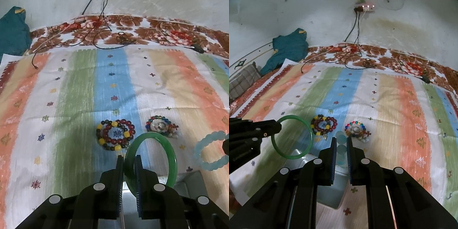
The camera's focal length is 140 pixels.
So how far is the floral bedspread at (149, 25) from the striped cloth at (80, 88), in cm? 63.7 cm
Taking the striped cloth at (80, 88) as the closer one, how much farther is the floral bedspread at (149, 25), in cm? 30.8 cm
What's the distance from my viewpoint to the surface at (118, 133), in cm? 32.4 cm
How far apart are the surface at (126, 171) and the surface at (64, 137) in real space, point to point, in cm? 23.8 cm
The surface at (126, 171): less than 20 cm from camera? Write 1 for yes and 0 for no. 1
